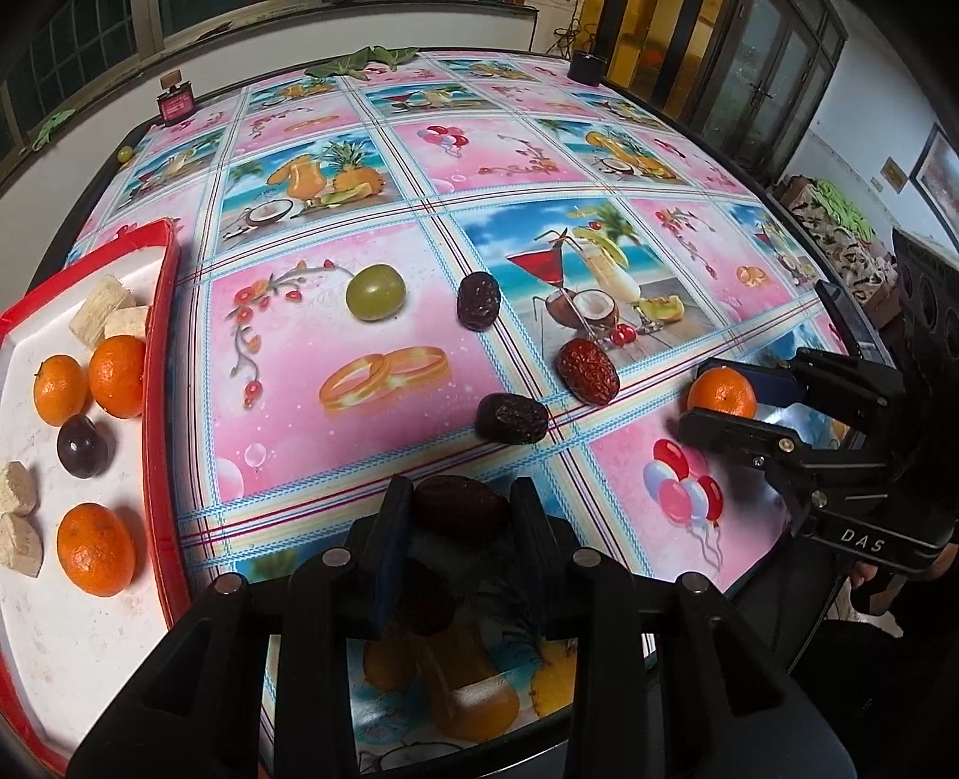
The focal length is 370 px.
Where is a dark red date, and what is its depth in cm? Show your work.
Position in the image: (584, 366)
Edges: (564, 344), (611, 400)
Span in pixels = sqrt((611 - 564)**2 + (400 - 344)**2) = 73 px
Real span ~ 3.0 cm
Distance from the camera = focal length * real span / span in pixels = 370 * 3.0 / 73 = 15.2 cm
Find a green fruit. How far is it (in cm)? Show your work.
Position in the image: (377, 290)
Edges: (347, 307), (402, 279)
Span in pixels = sqrt((402 - 347)**2 + (307 - 279)**2) = 62 px
Real span ~ 2.6 cm
Distance from the camera = focal length * real span / span in pixels = 370 * 2.6 / 62 = 15.5 cm
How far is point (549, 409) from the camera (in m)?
0.149
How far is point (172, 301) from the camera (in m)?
0.159
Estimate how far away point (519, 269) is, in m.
0.185
